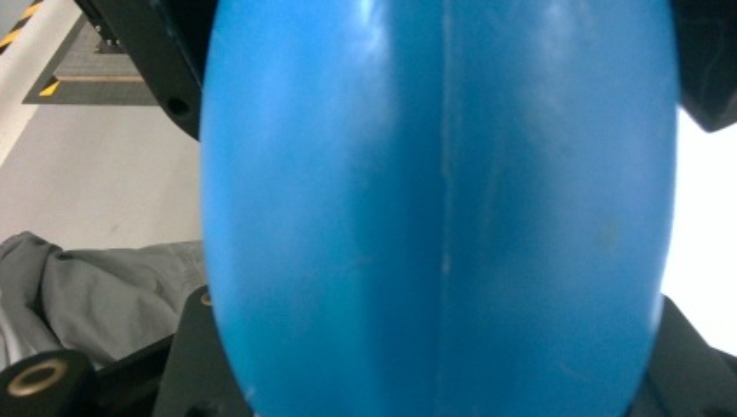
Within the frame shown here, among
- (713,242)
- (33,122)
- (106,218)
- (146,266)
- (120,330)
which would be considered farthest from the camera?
(33,122)

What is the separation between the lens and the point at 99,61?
1.508 m

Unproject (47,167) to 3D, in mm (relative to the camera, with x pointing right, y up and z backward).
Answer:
(-1103, 139, -1292)

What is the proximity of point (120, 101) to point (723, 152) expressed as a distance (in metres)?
1.675

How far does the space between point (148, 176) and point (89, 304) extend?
3.175 ft

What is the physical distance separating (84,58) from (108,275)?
1.576 metres

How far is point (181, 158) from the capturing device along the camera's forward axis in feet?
4.125

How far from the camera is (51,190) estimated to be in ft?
4.092

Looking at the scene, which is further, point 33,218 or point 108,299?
point 33,218

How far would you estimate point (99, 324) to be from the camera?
38.6cm

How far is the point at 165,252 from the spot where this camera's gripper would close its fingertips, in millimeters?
420

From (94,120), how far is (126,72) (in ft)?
0.786

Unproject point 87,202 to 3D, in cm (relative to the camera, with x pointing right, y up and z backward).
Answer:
(-90.5, 1.8, -121.2)

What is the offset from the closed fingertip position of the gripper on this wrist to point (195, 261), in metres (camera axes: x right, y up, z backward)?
(-0.211, -0.057, -0.330)

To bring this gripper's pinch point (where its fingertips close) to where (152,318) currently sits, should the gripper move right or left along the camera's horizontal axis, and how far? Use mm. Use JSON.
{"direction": "left", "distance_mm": 240}

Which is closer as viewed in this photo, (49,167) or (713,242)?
(713,242)

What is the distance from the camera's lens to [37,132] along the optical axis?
4.504ft

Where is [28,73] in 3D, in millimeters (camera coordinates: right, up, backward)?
(-1390, 550, -1540)

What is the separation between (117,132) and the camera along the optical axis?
1333 mm

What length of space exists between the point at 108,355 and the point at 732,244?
57.8 centimetres

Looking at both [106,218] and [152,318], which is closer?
[152,318]

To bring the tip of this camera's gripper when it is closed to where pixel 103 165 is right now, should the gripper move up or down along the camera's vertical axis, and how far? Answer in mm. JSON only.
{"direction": "up", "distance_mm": 149}

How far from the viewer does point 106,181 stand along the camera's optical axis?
48.88 inches

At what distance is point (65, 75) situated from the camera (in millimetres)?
1491

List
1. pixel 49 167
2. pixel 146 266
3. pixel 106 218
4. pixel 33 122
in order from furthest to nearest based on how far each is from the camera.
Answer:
pixel 33 122, pixel 49 167, pixel 106 218, pixel 146 266

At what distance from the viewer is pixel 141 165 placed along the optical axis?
4.113 ft

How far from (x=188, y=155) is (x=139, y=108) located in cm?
32.7
